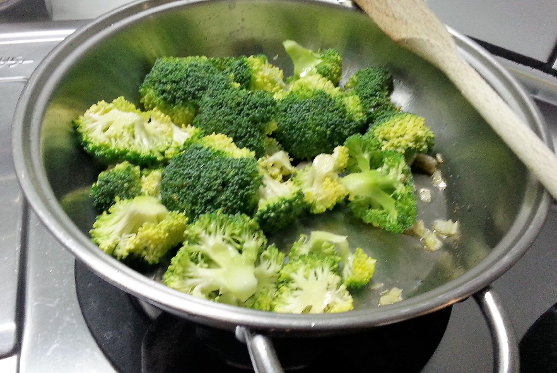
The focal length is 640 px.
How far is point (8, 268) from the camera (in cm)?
30.0
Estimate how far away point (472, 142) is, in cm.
34.4
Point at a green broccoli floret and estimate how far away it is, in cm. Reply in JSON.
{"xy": [129, 133], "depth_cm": 32.5}
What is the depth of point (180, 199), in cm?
30.7
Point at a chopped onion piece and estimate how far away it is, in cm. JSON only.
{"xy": [426, 236], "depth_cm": 33.4}
